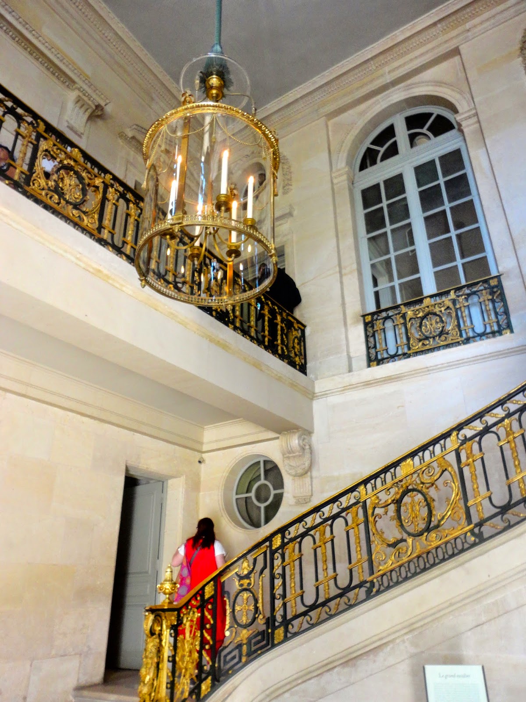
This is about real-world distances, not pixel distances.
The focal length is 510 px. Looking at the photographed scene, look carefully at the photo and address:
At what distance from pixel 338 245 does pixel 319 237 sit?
0.31 meters

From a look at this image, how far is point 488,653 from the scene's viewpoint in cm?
294

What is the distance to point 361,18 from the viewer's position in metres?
7.21

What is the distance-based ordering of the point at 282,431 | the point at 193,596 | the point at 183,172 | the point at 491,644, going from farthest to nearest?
1. the point at 282,431
2. the point at 193,596
3. the point at 491,644
4. the point at 183,172

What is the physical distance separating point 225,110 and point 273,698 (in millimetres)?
3508

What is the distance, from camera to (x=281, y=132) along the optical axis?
8242mm

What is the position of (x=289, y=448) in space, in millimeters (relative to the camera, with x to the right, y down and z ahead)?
(301, 1089, 5730)

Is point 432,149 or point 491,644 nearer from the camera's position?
point 491,644

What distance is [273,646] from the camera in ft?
11.2

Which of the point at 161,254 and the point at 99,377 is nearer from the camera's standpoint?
the point at 161,254

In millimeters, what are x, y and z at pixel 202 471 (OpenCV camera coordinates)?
(-755, 1513, 6434)

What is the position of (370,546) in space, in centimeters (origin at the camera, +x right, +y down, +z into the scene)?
(72, 131, 346)

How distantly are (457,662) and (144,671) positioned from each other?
75.3 inches

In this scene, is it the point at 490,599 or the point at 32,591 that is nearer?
the point at 490,599

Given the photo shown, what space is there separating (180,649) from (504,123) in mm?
6331

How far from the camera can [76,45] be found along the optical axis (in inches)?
267

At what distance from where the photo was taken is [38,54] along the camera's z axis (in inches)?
245

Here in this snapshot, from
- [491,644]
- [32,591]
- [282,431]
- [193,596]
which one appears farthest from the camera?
[282,431]

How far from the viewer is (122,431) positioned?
5.43m

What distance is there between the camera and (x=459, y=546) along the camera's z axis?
179 inches

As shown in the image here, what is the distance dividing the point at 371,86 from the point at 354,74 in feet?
1.18

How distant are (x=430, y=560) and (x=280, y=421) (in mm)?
1930

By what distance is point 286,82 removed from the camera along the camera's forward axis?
7969 mm
